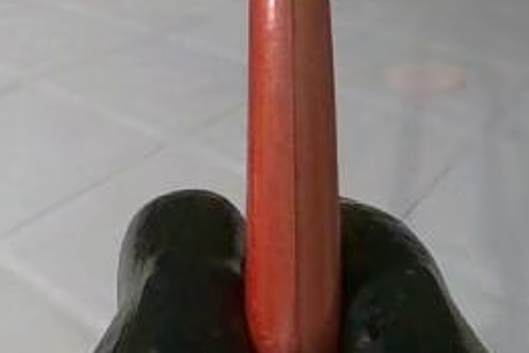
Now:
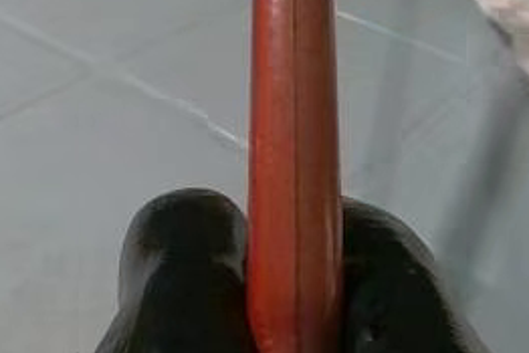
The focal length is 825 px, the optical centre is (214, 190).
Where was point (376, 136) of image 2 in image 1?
hidden
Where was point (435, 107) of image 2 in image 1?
hidden
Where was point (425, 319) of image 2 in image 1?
on the gripper
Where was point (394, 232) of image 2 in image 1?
on the gripper
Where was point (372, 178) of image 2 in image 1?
out of view
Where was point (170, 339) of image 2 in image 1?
on the gripper
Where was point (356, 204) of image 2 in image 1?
on the gripper
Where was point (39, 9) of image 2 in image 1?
out of view
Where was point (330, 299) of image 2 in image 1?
on the gripper
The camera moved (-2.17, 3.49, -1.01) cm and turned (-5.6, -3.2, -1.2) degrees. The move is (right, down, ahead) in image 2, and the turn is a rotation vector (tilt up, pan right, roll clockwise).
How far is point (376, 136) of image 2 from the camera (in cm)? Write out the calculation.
Same point in image 1: hidden, so can't triangulate
Estimated depth ≈ 26.2 cm
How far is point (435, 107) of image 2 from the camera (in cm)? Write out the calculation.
Same point in image 1: hidden, so can't triangulate
Estimated depth ≈ 27.9 cm
